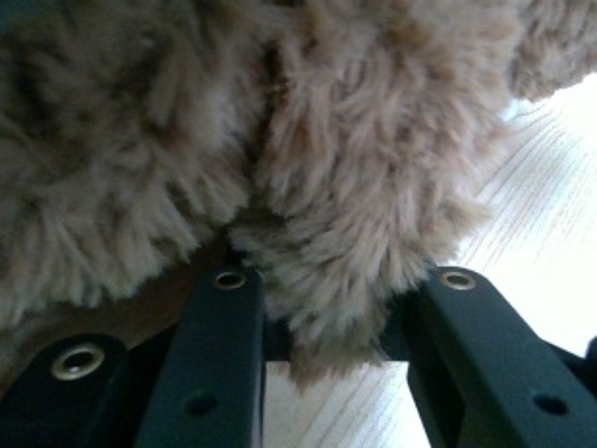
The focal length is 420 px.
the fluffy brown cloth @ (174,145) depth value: 7.3 cm
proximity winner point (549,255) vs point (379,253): point (379,253)
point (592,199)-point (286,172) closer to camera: point (286,172)
